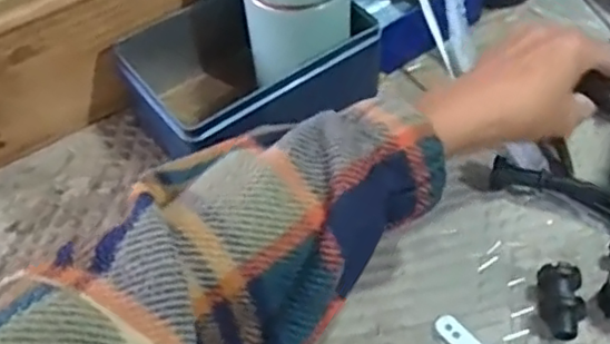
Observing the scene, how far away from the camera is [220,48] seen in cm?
49.2

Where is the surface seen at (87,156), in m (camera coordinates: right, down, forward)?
(-0.139, -0.010, 0.463)

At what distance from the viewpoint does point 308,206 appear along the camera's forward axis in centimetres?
31.3

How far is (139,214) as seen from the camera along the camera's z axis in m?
0.28

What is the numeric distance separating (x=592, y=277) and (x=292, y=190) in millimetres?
191

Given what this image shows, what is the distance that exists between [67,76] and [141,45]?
4.9 centimetres

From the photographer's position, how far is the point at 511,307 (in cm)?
37.5

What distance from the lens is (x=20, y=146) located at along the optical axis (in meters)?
0.47

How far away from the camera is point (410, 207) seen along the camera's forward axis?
34.6 centimetres

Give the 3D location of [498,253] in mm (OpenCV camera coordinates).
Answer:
(111, 47, 396)

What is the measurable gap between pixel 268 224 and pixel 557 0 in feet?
1.17

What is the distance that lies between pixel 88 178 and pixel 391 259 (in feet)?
0.66

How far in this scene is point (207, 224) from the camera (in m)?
0.29

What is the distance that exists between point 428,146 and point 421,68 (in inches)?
6.87

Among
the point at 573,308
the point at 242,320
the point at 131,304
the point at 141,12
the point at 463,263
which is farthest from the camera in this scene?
the point at 141,12

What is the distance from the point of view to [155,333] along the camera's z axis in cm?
26.5

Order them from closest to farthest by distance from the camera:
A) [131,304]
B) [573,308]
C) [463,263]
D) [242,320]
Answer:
[131,304] < [242,320] < [573,308] < [463,263]

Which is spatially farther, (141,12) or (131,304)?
(141,12)

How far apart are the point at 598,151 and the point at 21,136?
0.37 metres

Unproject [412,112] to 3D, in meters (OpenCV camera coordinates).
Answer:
(0.055, -0.030, 0.350)

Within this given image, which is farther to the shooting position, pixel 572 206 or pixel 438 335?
pixel 572 206

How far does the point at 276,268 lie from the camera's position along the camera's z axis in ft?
1.00

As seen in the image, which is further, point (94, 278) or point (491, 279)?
point (491, 279)
